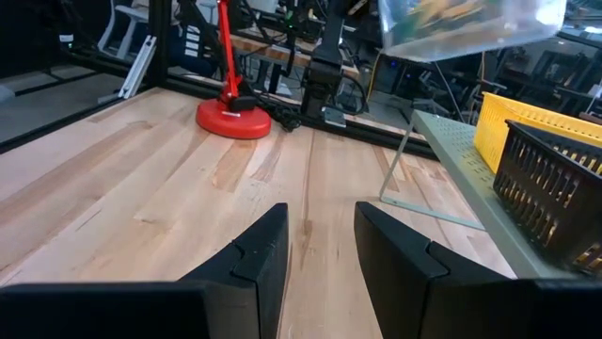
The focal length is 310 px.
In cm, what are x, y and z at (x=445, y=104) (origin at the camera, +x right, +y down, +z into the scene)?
(195.4, -84.1, 408.8)

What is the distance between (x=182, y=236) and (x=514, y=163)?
0.31 metres

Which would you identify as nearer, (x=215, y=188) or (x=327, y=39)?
(x=215, y=188)

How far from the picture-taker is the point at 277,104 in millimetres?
697

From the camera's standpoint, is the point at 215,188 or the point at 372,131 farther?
the point at 372,131

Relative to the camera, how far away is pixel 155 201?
1.187 feet

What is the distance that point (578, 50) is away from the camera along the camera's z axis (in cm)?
352.6

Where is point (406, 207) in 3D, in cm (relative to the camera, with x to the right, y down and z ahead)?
(17.4, 6.6, 49.6)

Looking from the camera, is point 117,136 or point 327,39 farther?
point 327,39

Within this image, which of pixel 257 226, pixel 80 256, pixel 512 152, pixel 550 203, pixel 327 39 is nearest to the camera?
pixel 257 226

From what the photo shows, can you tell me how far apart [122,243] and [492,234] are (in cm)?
31.8

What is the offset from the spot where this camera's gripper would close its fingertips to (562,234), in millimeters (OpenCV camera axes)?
(126, 17, 49)

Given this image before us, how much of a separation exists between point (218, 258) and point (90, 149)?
1.464ft

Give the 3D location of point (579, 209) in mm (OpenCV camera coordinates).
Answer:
(139, 21, 150)

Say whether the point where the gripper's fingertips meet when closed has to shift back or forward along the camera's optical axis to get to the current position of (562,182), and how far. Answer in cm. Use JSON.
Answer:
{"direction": "forward", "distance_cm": 5.1}

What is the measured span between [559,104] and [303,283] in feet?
14.96

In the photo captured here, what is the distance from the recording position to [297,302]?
29.0cm

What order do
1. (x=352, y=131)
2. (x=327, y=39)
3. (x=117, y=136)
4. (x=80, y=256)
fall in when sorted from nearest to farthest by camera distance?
(x=80, y=256), (x=117, y=136), (x=327, y=39), (x=352, y=131)

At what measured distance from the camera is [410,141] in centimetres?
74.3

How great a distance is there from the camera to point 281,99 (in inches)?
29.56

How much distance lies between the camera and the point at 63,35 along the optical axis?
0.68 meters

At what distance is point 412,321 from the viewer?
6.7cm

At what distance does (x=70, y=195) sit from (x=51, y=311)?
1.234ft

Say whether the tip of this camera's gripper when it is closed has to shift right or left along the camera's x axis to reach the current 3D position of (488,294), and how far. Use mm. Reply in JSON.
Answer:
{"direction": "right", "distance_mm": 17}

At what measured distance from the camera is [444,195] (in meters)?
0.57

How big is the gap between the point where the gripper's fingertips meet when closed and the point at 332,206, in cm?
34.1

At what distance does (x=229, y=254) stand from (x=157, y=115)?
565 millimetres
